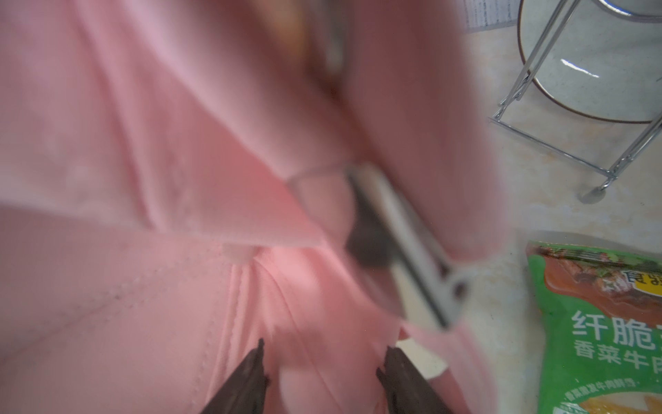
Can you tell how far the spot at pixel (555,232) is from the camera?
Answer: 212 millimeters
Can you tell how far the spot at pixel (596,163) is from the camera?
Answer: 220 millimeters
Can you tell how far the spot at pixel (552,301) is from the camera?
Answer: 175 millimeters
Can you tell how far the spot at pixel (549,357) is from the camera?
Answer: 165 millimeters
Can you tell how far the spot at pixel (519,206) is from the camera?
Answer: 229 millimeters
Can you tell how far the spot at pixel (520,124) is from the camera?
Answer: 257 millimeters
